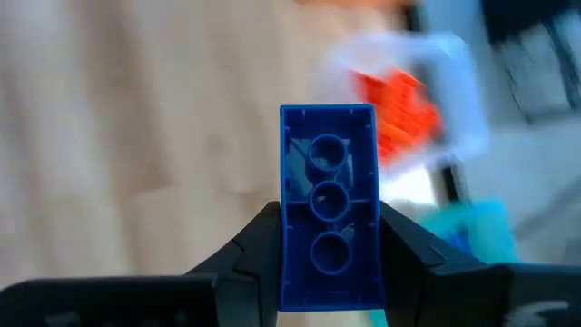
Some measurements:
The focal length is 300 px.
What depth does the camera see the spot at (x=345, y=272) at (cm)? Just the number.
8.8
Is the spot at (x=310, y=160) more distant from the camera than 3.6 centimeters? (yes/no)
yes
Depth reading at the spot at (x=381, y=52) (cm)? Just the number.
35.6
Guess how far the spot at (x=556, y=106) is from the lens. Answer in cm. Just the number.
197.0
